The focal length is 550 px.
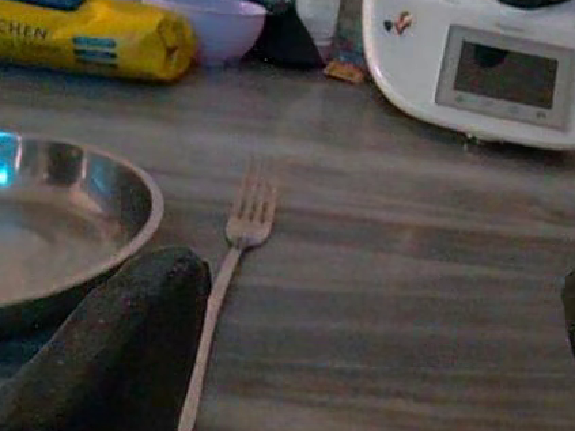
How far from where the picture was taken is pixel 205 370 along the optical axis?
20.7 cm

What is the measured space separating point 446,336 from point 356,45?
1.743 feet

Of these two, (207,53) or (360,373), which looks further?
(207,53)

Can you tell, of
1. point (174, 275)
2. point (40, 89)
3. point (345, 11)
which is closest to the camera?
point (174, 275)

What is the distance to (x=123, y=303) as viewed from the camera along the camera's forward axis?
7.6 cm

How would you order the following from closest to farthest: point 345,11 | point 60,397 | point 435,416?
point 60,397, point 435,416, point 345,11

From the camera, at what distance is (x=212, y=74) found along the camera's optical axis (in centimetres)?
59.5

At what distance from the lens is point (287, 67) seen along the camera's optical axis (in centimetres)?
67.2

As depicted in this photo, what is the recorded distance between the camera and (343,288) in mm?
269

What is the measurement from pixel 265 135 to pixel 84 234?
21.8 cm

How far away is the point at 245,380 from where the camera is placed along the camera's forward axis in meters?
0.205

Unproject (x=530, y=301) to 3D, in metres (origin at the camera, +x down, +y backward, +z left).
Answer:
(0.045, -0.282, -0.129)

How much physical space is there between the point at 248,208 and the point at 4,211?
124mm

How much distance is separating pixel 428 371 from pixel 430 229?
0.452 ft

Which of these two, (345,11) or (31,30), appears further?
(345,11)

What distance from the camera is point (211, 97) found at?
0.522 metres

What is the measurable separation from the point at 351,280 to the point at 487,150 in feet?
0.955

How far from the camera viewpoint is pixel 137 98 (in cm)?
48.3

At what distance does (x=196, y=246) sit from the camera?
0.925ft

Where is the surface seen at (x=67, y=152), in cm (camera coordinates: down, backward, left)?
(-3.1, -29.2, 11.2)

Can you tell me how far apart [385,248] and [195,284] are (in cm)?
22.9

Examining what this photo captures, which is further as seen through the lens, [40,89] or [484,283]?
[40,89]

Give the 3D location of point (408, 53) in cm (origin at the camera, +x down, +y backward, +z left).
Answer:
(-14.8, -51.0, -11.1)
